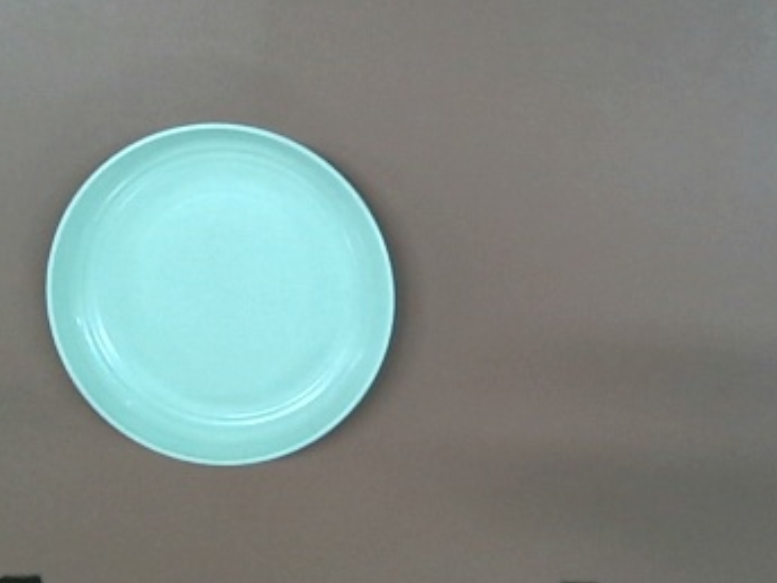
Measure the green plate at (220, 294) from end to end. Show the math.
Real span ≈ 20.1 cm
Endpoints: (46, 294), (396, 294)
Span in pixels = 396 - 46 = 350 px
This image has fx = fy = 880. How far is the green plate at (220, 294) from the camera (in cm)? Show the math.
Distance from the camera = focal length × real span / span in pixels = 880 × 20.1 / 350 = 50.5 cm
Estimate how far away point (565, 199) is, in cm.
51.4
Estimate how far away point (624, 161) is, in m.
0.509
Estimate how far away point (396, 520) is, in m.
0.549
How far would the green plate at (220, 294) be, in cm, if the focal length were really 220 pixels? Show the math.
Distance from the camera = focal length × real span / span in pixels = 220 × 20.1 / 350 = 12.6 cm
